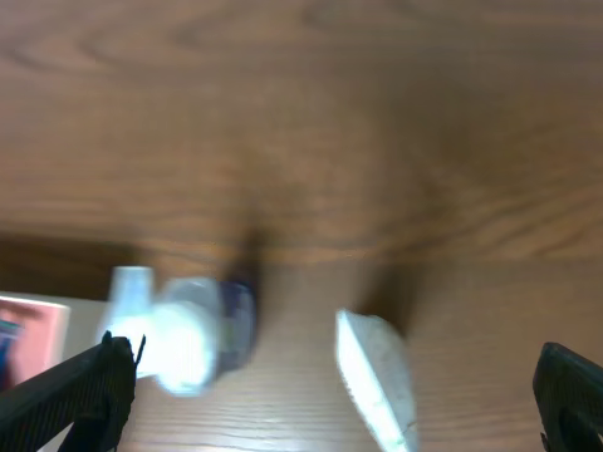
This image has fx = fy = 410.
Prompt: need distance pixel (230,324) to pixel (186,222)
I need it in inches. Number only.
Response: 5.5

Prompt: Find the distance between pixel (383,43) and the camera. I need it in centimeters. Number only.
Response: 40.0

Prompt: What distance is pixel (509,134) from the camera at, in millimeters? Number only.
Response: 365

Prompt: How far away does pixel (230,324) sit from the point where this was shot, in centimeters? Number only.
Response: 29.2

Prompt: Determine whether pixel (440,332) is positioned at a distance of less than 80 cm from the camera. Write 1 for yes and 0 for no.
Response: 1

